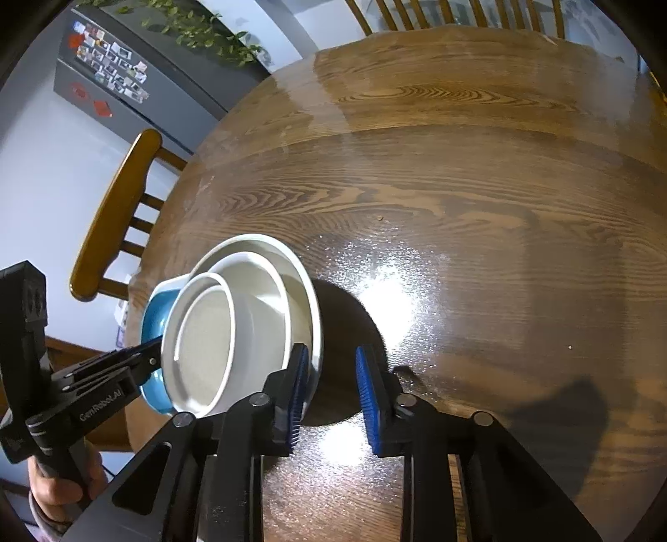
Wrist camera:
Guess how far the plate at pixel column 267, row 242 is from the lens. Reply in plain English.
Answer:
Close to 14.5cm.
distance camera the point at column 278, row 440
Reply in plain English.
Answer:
About 6.7cm.
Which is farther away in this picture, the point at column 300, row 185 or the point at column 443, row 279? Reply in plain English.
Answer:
The point at column 300, row 185 is farther.
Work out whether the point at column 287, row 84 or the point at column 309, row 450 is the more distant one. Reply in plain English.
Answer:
The point at column 287, row 84 is further away.
